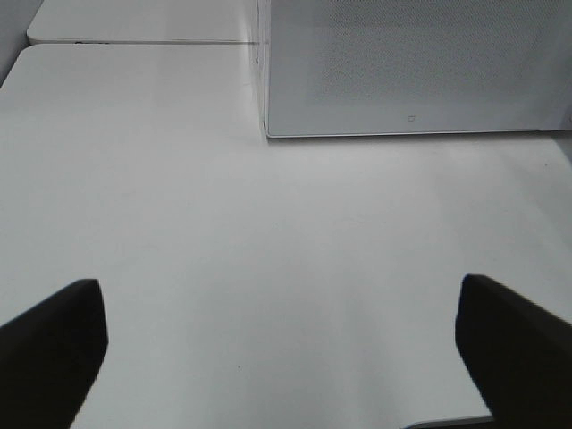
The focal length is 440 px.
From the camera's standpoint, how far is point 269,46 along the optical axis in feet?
1.410

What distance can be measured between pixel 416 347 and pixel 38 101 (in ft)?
1.759

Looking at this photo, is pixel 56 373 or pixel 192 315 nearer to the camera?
pixel 56 373

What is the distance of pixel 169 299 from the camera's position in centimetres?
39.5

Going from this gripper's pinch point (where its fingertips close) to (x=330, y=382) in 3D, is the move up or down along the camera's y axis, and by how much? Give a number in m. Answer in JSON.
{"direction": "down", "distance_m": 0.116}

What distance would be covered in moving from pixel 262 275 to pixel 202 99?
281 mm

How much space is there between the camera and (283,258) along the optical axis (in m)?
0.425

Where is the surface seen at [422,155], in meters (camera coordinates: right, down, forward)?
(0.163, -0.047, 0.524)

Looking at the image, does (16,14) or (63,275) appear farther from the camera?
(16,14)

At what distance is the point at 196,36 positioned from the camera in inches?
27.22

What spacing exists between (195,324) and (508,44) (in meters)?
0.412

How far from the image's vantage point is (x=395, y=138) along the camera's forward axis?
54.2 centimetres

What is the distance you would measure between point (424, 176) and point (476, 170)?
0.204ft

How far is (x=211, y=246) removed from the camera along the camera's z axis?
43.3 centimetres

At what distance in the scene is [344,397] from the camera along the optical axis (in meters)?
0.343

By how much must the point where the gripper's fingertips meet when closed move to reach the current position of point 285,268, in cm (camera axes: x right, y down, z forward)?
(0.1, 3.8, 29.7)

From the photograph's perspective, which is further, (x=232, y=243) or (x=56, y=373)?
(x=232, y=243)

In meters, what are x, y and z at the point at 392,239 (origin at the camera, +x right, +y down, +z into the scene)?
(0.109, 0.044, 0.442)

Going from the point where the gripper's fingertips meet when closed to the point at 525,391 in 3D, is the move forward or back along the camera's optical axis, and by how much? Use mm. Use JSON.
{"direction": "back", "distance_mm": 27}

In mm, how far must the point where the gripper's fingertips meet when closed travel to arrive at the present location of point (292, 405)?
253

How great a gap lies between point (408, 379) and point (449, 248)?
0.460 ft

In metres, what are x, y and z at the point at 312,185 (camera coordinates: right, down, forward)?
(0.031, -0.011, 0.488)

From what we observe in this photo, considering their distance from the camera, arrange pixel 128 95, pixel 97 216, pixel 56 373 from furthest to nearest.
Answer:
pixel 128 95, pixel 97 216, pixel 56 373

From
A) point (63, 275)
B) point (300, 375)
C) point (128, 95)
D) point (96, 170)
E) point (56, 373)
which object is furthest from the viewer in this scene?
point (128, 95)

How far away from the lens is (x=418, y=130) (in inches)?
21.03

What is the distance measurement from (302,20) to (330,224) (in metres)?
0.200

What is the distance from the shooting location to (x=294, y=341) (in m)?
0.371
